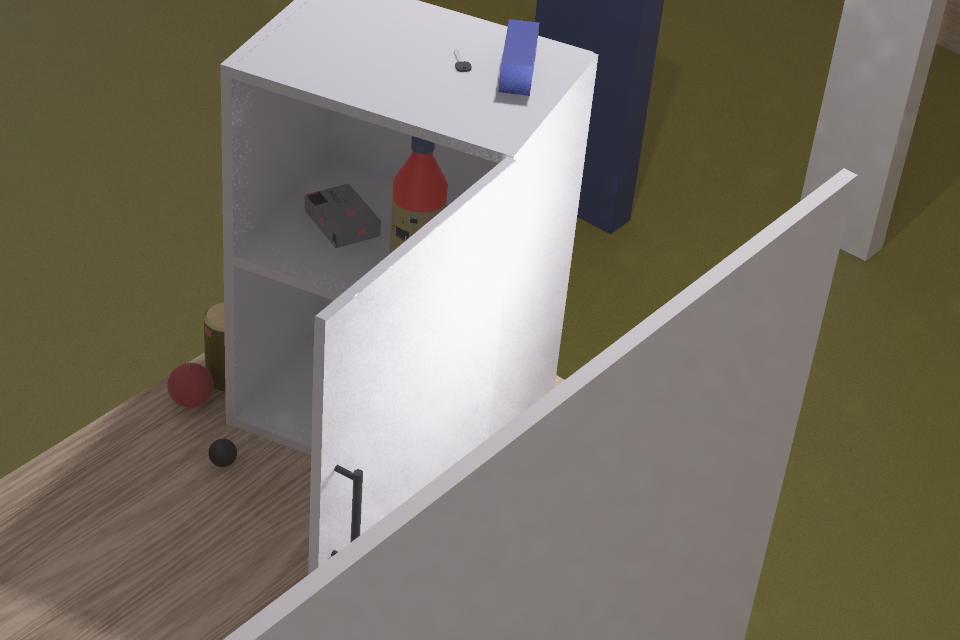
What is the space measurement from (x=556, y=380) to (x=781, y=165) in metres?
2.225

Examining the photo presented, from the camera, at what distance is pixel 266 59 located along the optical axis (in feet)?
7.579

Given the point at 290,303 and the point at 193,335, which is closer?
the point at 290,303

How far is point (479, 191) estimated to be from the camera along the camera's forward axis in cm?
212.2

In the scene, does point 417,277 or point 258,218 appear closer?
point 417,277

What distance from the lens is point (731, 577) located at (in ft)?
8.614

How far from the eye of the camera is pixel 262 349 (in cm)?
266.4

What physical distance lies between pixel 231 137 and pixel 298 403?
1.605 feet

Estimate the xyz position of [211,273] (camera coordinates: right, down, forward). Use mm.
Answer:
(-624, -108, 4322)

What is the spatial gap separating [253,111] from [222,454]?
19.45 inches

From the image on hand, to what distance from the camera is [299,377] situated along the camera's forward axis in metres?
2.733

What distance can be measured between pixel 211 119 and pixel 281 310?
224.0cm

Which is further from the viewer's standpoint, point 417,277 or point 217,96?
point 217,96

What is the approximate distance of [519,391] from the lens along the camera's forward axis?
2.551m

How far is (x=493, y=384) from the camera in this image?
7.855 feet

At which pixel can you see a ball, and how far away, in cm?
(222, 452), 257.0 cm

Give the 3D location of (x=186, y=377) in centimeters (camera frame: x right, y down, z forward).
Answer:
(-41.8, 8.2, 264.9)

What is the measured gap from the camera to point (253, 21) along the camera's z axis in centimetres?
522.9
